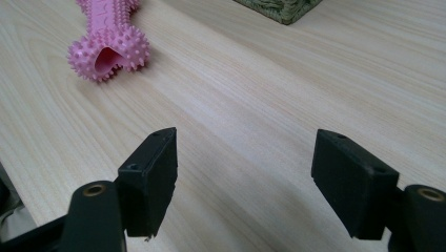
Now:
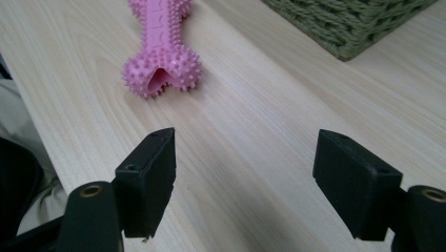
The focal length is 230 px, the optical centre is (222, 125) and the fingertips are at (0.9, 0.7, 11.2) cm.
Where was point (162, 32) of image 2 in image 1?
[106, 17]
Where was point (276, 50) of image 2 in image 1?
[222, 25]
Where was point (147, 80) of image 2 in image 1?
[93, 59]
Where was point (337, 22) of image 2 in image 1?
out of view
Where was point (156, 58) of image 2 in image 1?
[100, 38]
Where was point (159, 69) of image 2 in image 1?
[105, 49]
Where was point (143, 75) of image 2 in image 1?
[88, 54]
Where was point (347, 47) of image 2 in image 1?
[286, 8]
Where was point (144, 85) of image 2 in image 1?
[90, 65]
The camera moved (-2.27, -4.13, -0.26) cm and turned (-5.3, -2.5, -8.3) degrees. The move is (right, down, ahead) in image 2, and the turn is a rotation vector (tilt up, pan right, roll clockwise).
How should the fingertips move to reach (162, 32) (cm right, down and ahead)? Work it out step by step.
In image 1: (106, 17)
Lens distortion: small
With the camera's turn undone = (106, 17) rotated by (5.3, 2.5, 8.3) degrees = (131, -23)
Disparity in y = -23 - 32 = -55 px
Pixels from centre = -23 - 125 = -148 px
Depth = (focal length × move down - pixels from centre × move ahead) / disparity = (230 × (-4.13) - (-148) × (-0.26)) / (-55) = (-949.9 - 38.48) / (-55) = -988.38 / (-55) = 18.0 cm
Right of the camera ≈ -4.8 cm
Down from the camera ≈ -7.4 cm
From the fingertips = (right, down, depth) - fingertips = (-4.8, -7.4, 18.0) - (0.9, 0.7, 11.2) = (-5.7, -8.1, 6.8) cm
Between the fingers? no
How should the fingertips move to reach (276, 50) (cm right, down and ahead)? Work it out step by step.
In image 1: (222, 25)
Lens distortion: small
With the camera's turn undone = (222, 25) rotated by (5.3, 2.5, 8.3) degrees = (249, 0)
Disparity in y = 0 - 50 = -50 px
Pixels from centre = 0 - 125 = -125 px
Depth = (focal length × move down - pixels from centre × move ahead) / disparity = (230 × (-4.13) - (-125) × (-0.26)) / (-50) = (-949.9 - 32.5) / (-50) = -982.4 / (-50) = 19.6 cm
Right of the camera = (x - centre x) × depth / focal length = (276 - 222) × 19.6 / 230 = 4.6 cm
Down from the camera = (y - centre y) × depth / focal length = (50 - 125) × 19.6 / 230 = -6.4 cm
From the fingertips = (right, down, depth) - fingertips = (4.6, -6.4, 19.6) - (0.9, 0.7, 11.2) = (3.7, -7.1, 8.4) cm
Between the fingers? no
